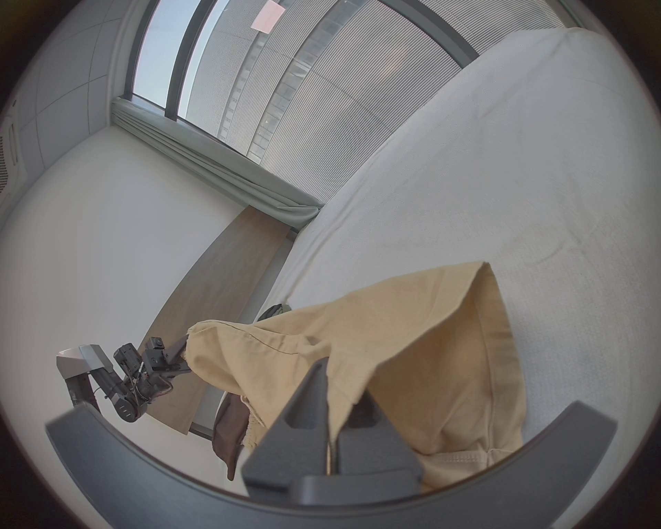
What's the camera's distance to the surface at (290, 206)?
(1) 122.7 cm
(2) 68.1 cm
(1) 122.7 cm

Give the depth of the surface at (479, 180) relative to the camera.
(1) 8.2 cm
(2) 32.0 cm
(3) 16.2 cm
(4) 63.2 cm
(3) 16.2 cm

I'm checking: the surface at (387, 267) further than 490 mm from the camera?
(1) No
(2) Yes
(1) No

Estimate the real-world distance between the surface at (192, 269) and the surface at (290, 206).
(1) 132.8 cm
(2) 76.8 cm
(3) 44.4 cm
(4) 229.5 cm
(2) 76.8 cm

